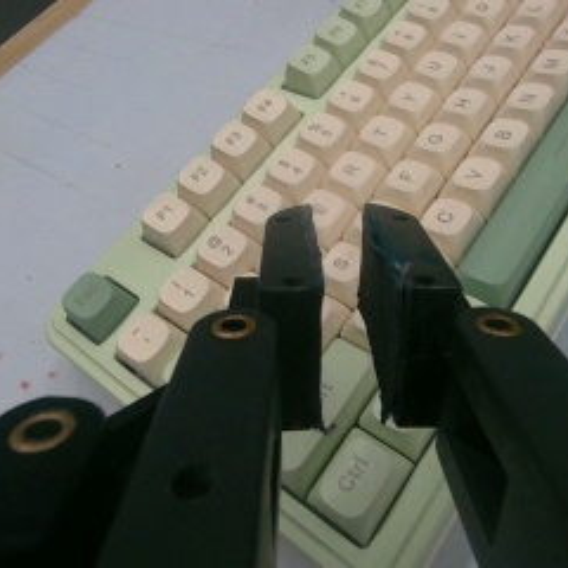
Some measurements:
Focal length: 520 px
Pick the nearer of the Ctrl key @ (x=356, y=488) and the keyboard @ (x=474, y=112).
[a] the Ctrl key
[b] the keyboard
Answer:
a
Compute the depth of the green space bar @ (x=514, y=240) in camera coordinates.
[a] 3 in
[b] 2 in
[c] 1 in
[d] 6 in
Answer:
d
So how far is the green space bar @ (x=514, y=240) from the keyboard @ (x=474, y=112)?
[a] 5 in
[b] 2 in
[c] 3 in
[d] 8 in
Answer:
b
